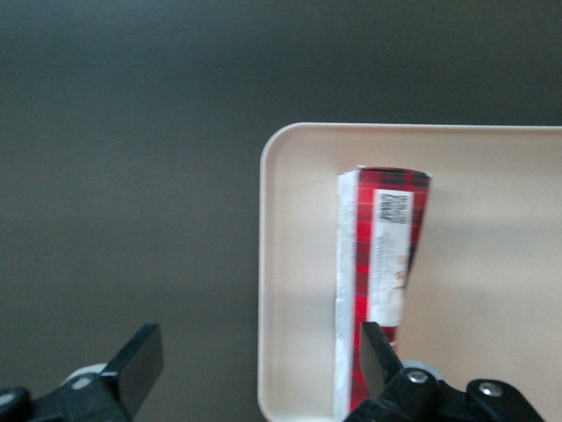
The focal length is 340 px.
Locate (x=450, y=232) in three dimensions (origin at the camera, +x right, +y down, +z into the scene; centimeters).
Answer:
(13.8, 1.4, 27.9)

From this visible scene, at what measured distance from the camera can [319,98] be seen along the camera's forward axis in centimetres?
27.6

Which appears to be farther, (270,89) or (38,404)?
(270,89)

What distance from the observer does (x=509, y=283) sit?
11.03 inches

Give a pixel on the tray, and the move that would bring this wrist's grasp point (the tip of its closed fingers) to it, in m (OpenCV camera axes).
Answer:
(492, 176), offset (0.181, -0.084, 0.110)

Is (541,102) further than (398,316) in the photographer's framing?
Yes

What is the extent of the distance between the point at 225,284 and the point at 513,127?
26.7cm

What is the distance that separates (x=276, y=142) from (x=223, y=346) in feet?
0.599

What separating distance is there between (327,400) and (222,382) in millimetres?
95

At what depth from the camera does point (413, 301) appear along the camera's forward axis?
0.286 m

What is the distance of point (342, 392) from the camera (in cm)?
26.0

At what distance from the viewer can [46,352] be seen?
0.309 metres

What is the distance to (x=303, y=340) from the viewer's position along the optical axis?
29.4 cm

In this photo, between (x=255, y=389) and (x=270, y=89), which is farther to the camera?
(x=255, y=389)

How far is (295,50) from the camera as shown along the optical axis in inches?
10.78

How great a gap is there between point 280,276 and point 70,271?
0.187m

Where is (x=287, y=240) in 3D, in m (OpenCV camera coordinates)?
(0.003, 0.021, 0.287)

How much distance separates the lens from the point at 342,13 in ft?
0.883
